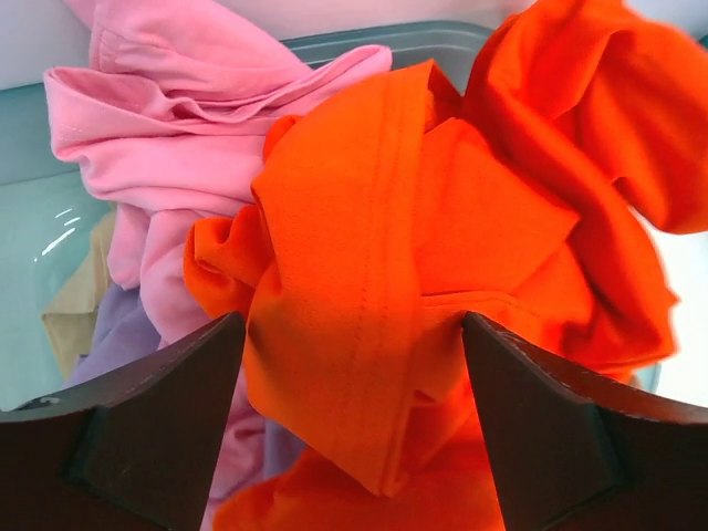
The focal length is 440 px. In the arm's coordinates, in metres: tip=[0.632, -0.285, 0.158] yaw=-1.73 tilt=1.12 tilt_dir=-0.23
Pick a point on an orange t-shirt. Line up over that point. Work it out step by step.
Orange t-shirt: pixel (382, 260)
Going straight down, the gripper lands at: (351, 322)
Gap right in the picture: about 0.008 m
Gap up in the picture: about 0.019 m
Picture right, in the arm's axes = (cos(yaw), sin(yaw)) = (cos(-1.73), sin(-1.73)) = (-0.159, -0.987)
Picture up, in the arm's axes = (-sin(yaw), cos(yaw)) = (0.987, -0.159)
Move = gap right * picture right + gap up * picture up = 0.008 * (-0.159, -0.987) + 0.019 * (0.987, -0.159) = (0.017, -0.011) m
New position = tip + move = (0.632, -0.285) + (0.017, -0.011) = (0.649, -0.296) m
Length of the move = sqrt(0.017^2 + (-0.011)^2) = 0.02025 m
Lined up before moving (within 0.02 m)? 0.02025 >= 0.02, so no
